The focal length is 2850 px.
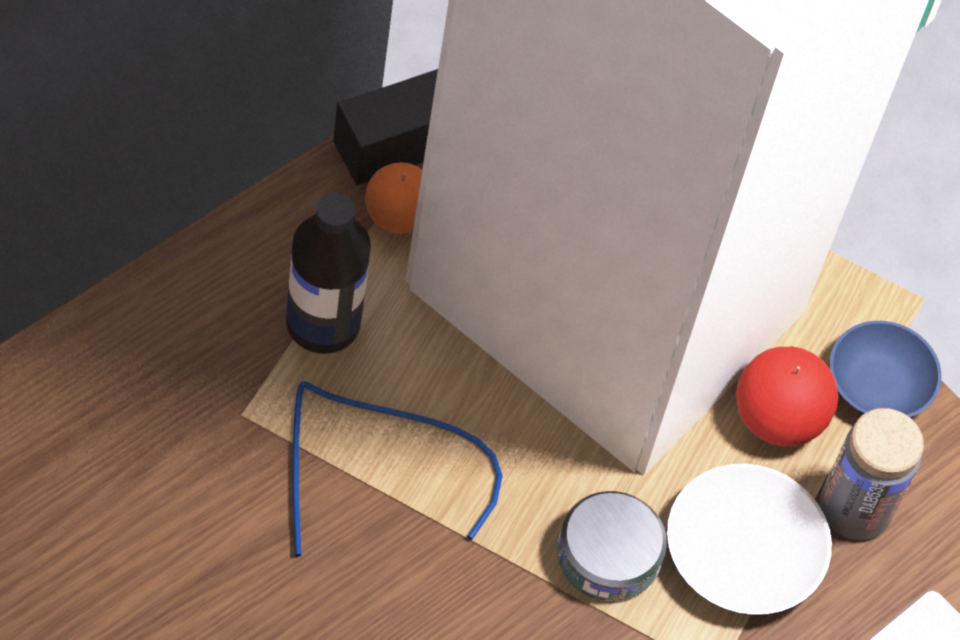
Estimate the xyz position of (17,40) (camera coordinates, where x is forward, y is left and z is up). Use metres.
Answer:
(2.455, 0.399, 0.241)

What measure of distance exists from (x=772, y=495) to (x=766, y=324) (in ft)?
0.460

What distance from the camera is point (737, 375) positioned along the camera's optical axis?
2.381 meters

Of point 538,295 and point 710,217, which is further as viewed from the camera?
point 538,295

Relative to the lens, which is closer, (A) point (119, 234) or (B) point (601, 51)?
(B) point (601, 51)

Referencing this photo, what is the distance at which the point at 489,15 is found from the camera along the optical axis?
2.035m

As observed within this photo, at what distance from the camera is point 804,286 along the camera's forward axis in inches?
93.06

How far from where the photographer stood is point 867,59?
6.624ft

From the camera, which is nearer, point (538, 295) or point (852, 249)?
point (538, 295)

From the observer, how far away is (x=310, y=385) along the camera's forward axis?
234.4 cm

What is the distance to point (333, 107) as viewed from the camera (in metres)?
2.974

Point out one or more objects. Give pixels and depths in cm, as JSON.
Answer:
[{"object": "can", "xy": [611, 546], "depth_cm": 226.5}]

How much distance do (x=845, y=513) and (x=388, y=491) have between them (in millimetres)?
369

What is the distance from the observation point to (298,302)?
2314 millimetres

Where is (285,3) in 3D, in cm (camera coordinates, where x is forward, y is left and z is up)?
(273.5, 18.7, 30.4)

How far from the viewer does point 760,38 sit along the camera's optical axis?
6.007 ft

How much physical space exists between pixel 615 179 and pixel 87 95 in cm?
71.9

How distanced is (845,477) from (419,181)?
43.9 centimetres
